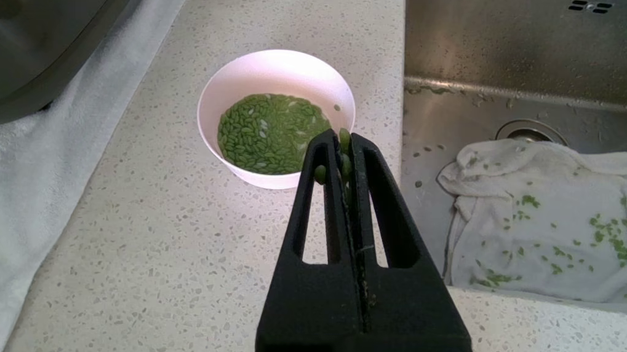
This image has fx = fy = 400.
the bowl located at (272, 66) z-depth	33.3 cm
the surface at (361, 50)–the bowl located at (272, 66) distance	10.4 cm
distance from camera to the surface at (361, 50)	39.0 cm
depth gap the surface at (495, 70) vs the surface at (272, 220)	29.3 cm
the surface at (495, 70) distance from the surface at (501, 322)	43.7 cm
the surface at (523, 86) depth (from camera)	61.8 cm
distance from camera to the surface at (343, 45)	39.2 cm
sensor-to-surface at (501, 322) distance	27.7 cm
